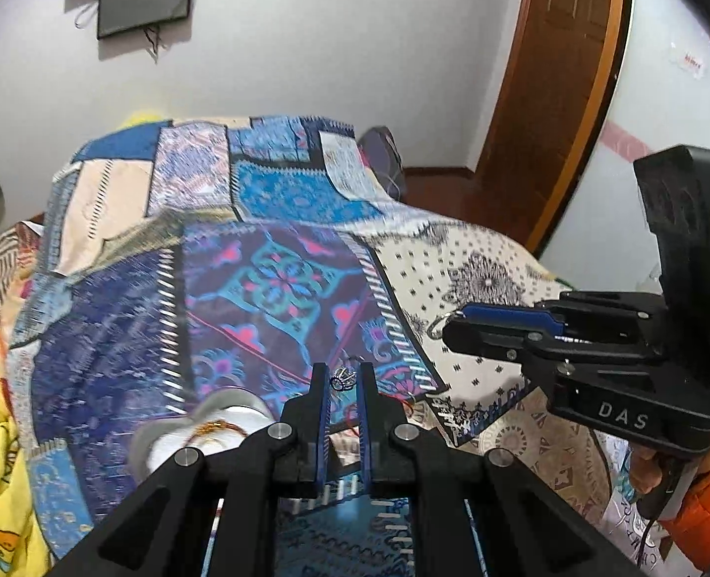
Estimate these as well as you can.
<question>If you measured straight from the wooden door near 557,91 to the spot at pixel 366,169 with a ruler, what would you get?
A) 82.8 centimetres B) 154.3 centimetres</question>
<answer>B</answer>
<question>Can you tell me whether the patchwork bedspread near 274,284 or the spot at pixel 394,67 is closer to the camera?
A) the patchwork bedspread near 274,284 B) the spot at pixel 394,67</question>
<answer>A</answer>
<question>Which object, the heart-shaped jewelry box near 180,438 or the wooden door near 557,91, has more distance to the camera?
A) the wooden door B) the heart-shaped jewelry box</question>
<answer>A</answer>
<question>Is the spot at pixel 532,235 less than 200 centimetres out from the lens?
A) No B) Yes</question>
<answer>B</answer>
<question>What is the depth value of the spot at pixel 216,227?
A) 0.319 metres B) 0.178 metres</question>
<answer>A</answer>
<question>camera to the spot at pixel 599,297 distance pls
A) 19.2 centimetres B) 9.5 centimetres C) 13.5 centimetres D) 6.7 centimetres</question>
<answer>C</answer>
